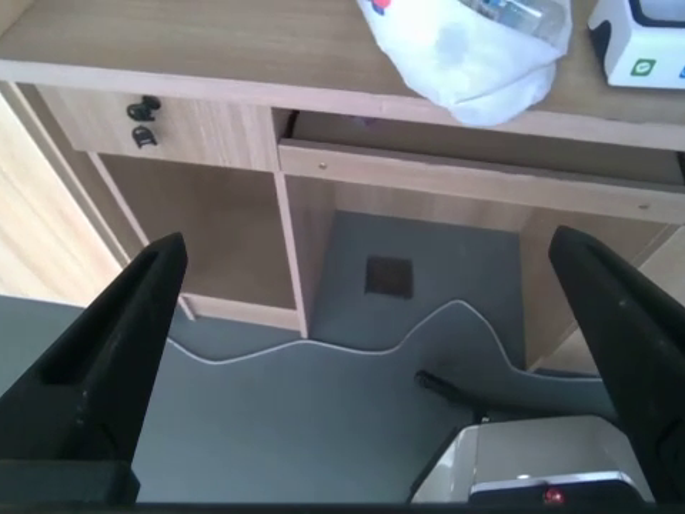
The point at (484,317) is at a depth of 110 centimetres.
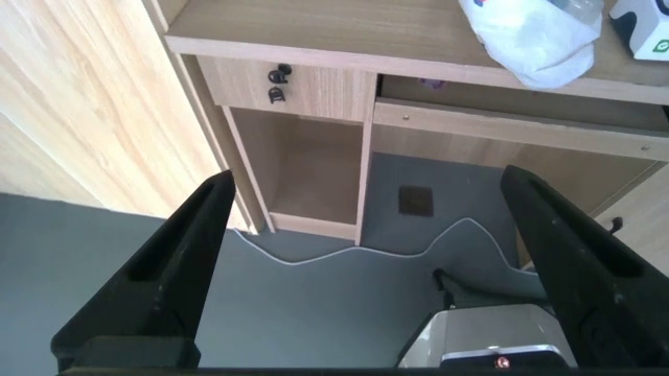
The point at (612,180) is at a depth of 67 centimetres.
